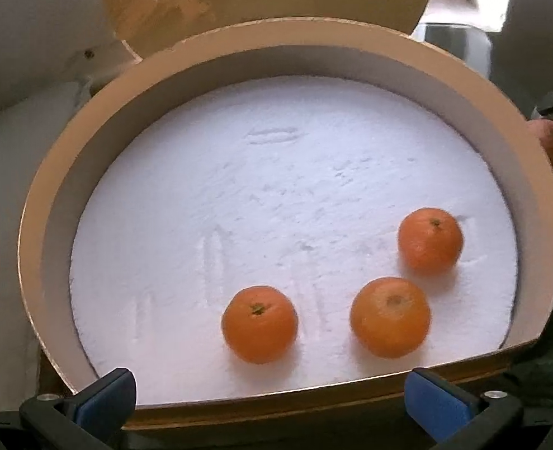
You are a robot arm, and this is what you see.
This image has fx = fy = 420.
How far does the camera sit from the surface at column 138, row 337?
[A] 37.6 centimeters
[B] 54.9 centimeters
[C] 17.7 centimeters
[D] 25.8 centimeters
[D] 25.8 centimeters
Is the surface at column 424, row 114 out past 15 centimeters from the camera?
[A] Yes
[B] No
[A] Yes
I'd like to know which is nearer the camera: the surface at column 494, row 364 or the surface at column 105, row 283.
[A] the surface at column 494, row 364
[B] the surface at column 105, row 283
[A] the surface at column 494, row 364
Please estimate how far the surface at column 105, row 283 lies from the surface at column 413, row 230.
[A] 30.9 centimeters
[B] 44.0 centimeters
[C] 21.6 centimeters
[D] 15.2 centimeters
[C] 21.6 centimeters
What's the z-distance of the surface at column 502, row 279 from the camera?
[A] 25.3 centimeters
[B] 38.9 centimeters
[A] 25.3 centimeters
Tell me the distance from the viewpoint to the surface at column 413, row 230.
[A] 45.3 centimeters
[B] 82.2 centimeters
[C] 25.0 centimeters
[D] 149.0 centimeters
[C] 25.0 centimeters
